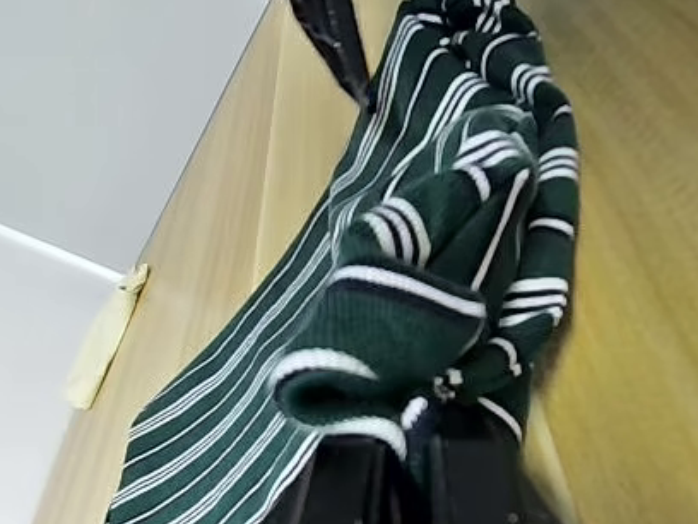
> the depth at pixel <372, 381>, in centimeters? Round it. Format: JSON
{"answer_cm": 8}
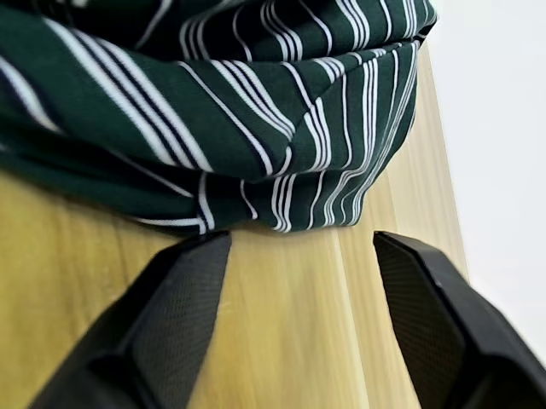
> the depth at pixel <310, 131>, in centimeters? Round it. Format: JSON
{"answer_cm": 10}
